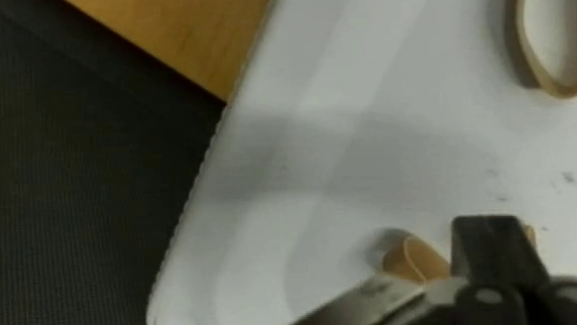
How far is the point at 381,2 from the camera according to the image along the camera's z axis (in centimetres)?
22.4

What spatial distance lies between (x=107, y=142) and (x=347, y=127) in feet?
0.75

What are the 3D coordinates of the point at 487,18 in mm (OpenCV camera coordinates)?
(60, -43, 215)

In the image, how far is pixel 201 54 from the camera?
1.426 ft

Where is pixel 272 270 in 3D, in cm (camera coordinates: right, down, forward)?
(-0.6, 4.1, 27.5)

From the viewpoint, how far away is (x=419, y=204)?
24.5cm

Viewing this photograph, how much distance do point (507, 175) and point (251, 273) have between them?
0.10m

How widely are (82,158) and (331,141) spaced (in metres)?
0.21

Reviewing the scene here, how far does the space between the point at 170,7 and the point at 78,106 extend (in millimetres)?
82

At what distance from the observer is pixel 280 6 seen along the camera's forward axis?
23.5cm

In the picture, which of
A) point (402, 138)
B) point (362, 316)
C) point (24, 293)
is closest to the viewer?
point (362, 316)

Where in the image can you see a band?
[412, 259]

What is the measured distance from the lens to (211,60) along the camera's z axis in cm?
43.4

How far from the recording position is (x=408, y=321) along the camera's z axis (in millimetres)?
117

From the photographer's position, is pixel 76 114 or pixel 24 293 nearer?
pixel 24 293

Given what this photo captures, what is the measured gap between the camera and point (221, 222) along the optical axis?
27.3cm

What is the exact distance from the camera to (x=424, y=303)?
0.405ft

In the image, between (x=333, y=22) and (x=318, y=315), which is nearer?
(x=318, y=315)
